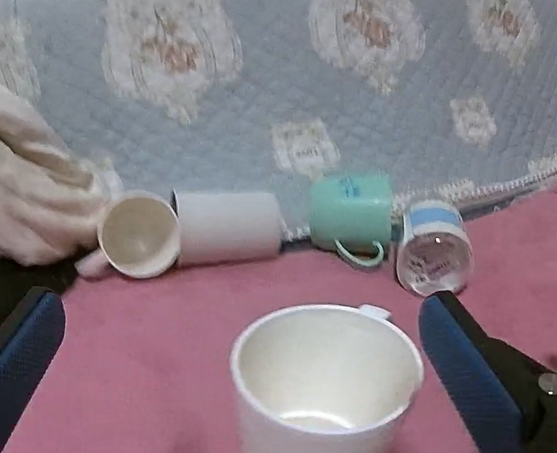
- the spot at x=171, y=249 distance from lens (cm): 41.3
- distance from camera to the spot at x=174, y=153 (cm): 54.0
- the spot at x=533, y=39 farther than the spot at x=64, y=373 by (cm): 35.5
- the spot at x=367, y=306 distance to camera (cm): 38.1
